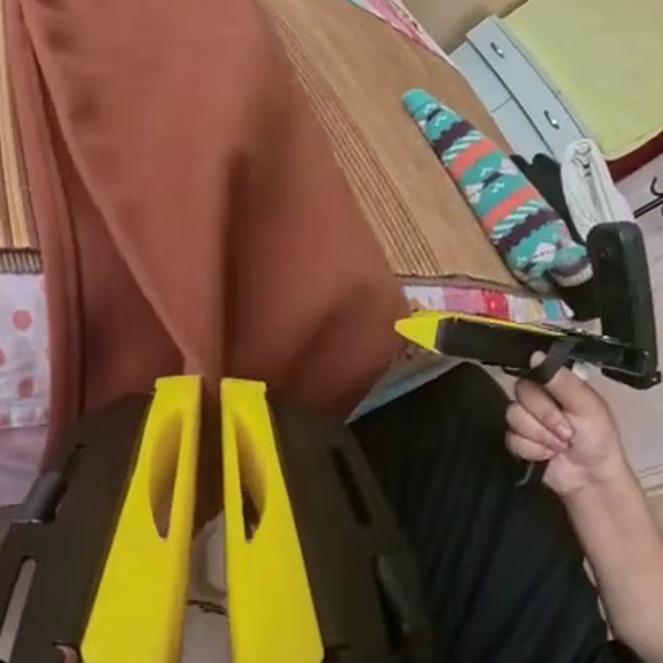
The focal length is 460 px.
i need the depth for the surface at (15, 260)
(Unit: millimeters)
about 167 millimeters

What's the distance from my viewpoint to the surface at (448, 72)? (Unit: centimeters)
about 124.2 centimeters

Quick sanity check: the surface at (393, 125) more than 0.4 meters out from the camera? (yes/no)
yes

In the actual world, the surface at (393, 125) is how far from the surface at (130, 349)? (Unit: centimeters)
about 58.2 centimeters

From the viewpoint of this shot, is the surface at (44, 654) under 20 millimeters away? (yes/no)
no

